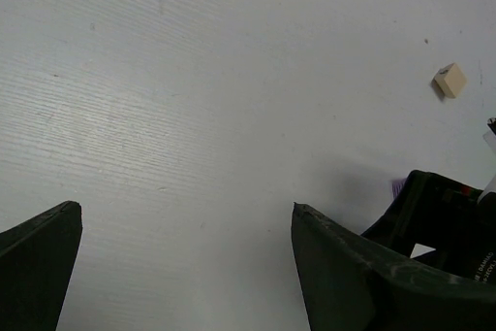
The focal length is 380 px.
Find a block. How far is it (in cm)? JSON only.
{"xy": [449, 78], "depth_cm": 45.7}
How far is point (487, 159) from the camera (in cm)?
50.3
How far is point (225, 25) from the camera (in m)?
0.359
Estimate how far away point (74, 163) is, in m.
0.297
